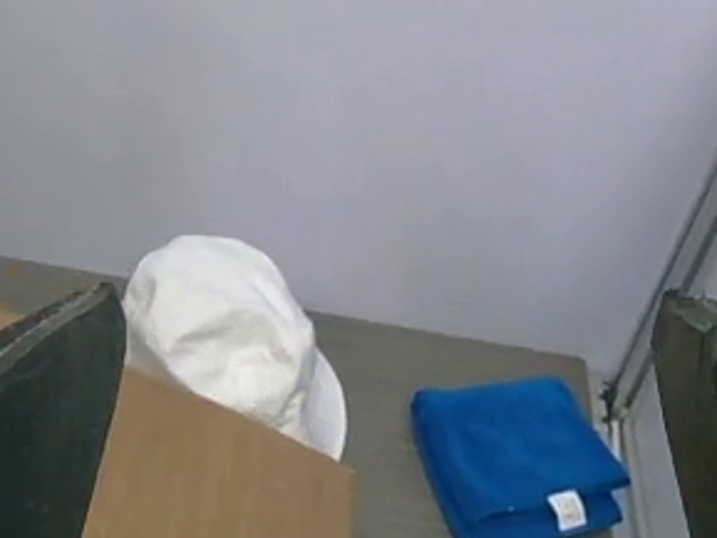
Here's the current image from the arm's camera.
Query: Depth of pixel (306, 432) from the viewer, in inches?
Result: 31.9 in
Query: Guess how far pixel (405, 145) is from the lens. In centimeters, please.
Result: 84.0 cm
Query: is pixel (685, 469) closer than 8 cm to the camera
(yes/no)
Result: no
